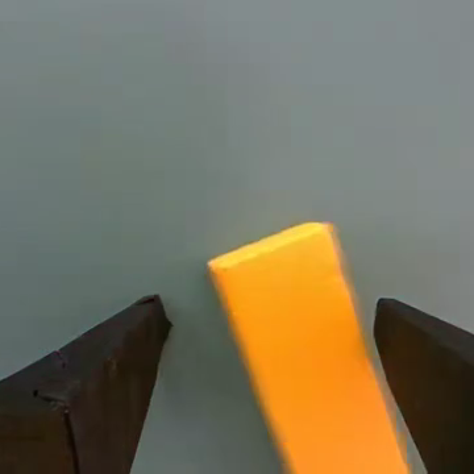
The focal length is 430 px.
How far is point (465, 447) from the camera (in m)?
0.072
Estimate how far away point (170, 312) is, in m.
0.106
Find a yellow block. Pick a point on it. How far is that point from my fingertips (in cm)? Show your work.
Where the fingertips would meet: pixel (271, 315), depth ≈ 11.0 cm
Yellow block: pixel (278, 278), depth ≈ 9.4 cm
Forward = object depth - fingertip depth = 9.4 - 11.0 = -1.6 cm
Right of the fingertips ≈ 0.0 cm
Down from the fingertips ≈ -1.1 cm
Total distance = √(forward² + right² + down²) = √((-1.6)² + 0.0² + (-1.1)²) = 1.9 cm
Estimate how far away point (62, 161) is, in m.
0.099
